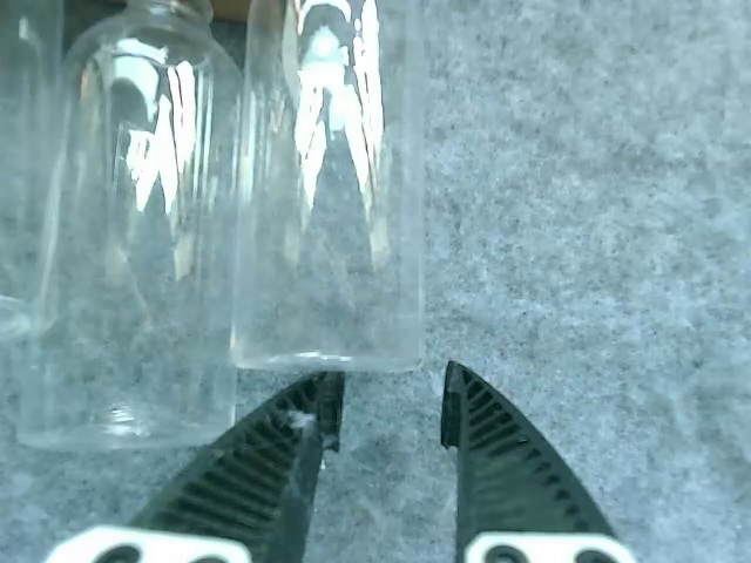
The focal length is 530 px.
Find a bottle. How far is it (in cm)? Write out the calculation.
Position in the image: (132, 370)
Edges: (45, 222), (234, 226)
Size in pixels = sqrt((234 - 45)^2 + (226 - 222)^2) = 189 px
True size: about 5.0 cm
Distance = focal length * true size / size in pixels = 530 * 5.0 / 189 = 14.0 cm
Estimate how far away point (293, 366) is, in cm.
13.6
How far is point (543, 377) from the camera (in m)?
0.14
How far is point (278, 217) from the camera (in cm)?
14.2
